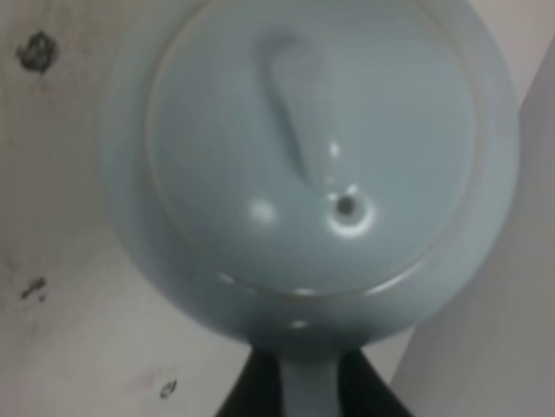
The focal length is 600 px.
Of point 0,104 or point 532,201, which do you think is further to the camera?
point 532,201

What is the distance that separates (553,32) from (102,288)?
31.6 centimetres

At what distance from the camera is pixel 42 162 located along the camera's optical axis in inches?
6.78

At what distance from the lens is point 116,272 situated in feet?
0.711

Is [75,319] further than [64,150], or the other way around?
[75,319]

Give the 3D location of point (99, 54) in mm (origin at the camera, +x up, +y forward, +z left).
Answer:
(43, 168, 49)

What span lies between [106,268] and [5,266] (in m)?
0.037

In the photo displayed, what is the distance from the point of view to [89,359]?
9.07 inches

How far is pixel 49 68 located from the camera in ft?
0.523

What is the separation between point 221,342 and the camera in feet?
0.967

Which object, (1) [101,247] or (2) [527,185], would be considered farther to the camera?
(2) [527,185]

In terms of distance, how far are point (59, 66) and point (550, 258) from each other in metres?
0.365

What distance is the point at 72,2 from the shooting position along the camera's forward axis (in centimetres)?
15.5

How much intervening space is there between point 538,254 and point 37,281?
349 mm

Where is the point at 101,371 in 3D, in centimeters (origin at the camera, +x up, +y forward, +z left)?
(-6.5, 23.9, 7.0)

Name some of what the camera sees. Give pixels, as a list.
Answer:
- blue porcelain teapot [312, 136]

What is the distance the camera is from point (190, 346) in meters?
0.276

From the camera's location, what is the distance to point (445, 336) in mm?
484
